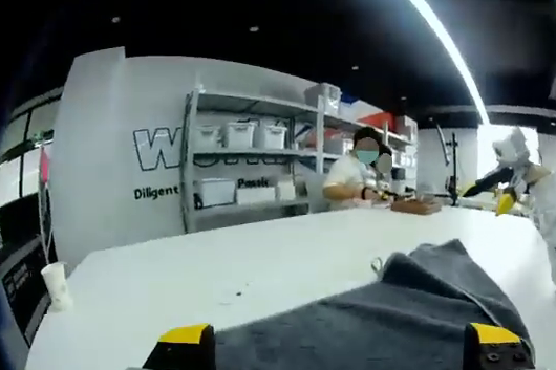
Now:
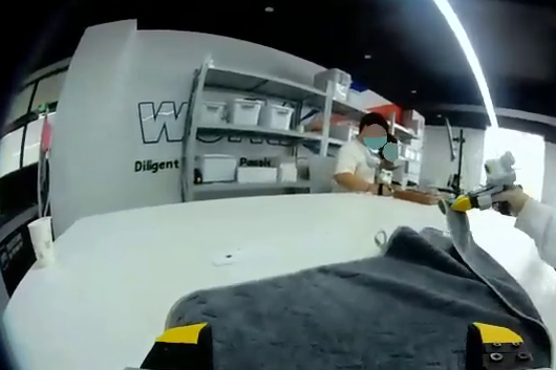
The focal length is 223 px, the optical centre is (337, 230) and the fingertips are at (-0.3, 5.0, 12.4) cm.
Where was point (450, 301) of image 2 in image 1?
[441, 325]
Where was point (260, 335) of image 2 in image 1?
[272, 369]
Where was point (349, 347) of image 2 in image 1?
out of view
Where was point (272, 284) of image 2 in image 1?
[278, 321]
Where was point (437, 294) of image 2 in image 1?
[429, 319]
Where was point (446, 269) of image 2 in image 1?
[438, 292]
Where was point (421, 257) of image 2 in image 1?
[414, 282]
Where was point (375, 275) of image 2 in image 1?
[371, 305]
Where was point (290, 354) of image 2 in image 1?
out of view
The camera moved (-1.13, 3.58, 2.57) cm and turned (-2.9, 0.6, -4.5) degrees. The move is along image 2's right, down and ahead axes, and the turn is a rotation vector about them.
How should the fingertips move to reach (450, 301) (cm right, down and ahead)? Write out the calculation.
In image 1: (441, 325)
Lens distortion: large, but it has little effect on this depth
Without the rotation = (441, 325) rotated by (2.9, -0.6, 4.5) degrees = (429, 319)
Shift in x = 429 - 450 = -21 px
Pixels from centre = 429 - 337 = 92 px
Depth = (focal length × move right - pixels from centre × move ahead) / shift = (223 × (-1.13) - 92 × 2.57) / (-21) = (-251.99 - 236.44) / (-21) = -488.43 / (-21) = 23.3 cm
Right of the camera ≈ 13.7 cm
Down from the camera ≈ 8.5 cm
Offset = (right, down, depth) - fingertips = (13.7, 8.5, 23.3) - (-0.3, 5.0, 12.4) = (14.0, 3.5, 10.9) cm
Would the fingertips close on that exact spot? no
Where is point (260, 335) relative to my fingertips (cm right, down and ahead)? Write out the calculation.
In image 1: (272, 369)
Lens distortion: too large to triangulate
Depth ≈ 16.8 cm
Right of the camera ≈ -6.6 cm
Down from the camera ≈ 9.1 cm
Offset = (right, down, depth) - fingertips = (-6.6, 9.1, 16.8) - (-0.3, 5.0, 12.4) = (-6.3, 4.1, 4.4) cm
Would the fingertips close on that exact spot? no
